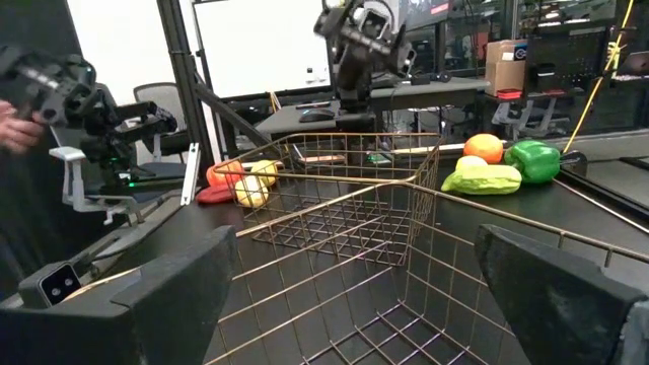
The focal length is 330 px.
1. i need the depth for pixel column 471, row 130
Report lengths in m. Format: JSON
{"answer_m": 3.011}
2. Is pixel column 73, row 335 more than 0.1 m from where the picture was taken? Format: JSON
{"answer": false}
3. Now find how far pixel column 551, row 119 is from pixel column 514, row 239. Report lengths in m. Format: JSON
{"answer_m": 3.655}
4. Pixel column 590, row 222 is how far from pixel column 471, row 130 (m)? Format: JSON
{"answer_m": 2.781}
